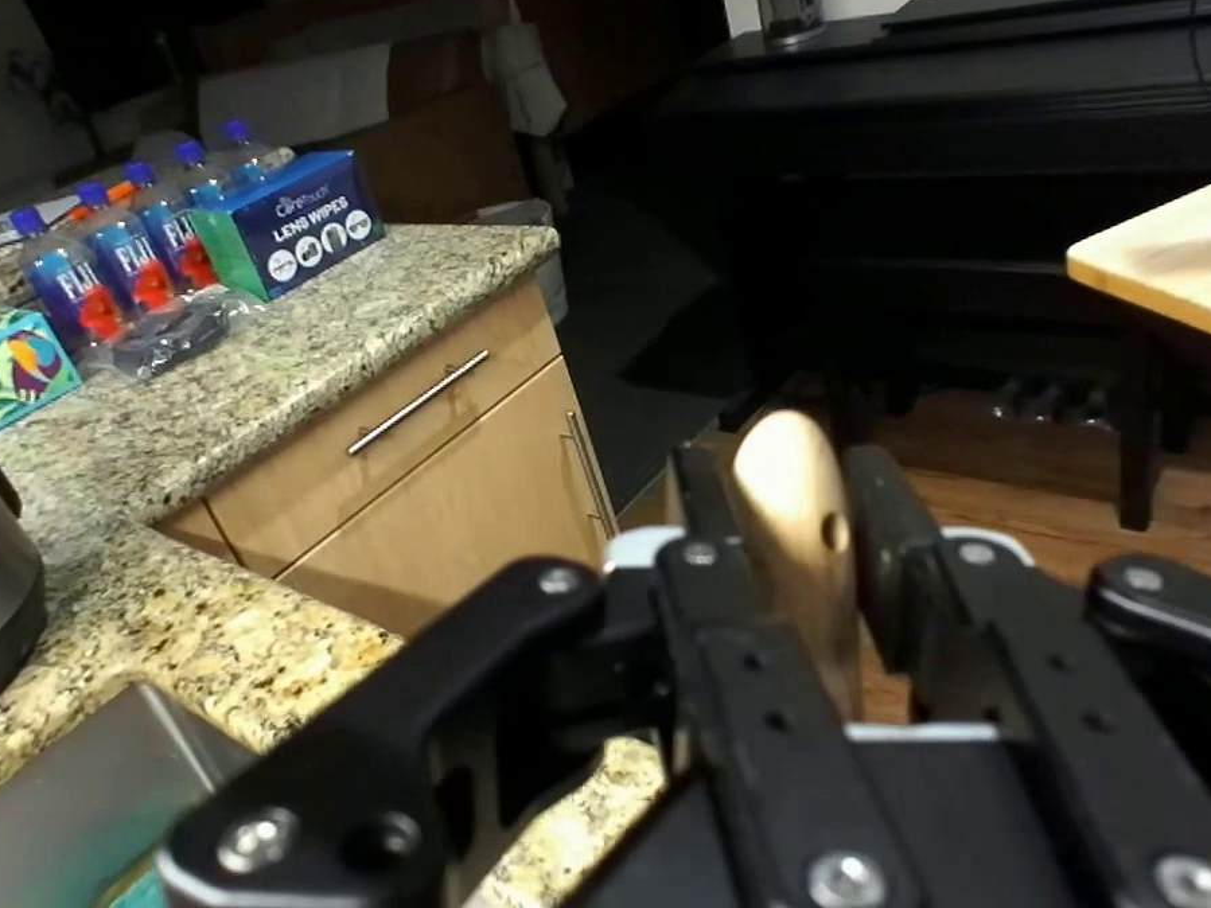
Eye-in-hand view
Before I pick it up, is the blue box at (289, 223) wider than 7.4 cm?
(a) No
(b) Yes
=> (b)
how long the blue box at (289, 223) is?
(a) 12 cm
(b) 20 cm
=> (b)
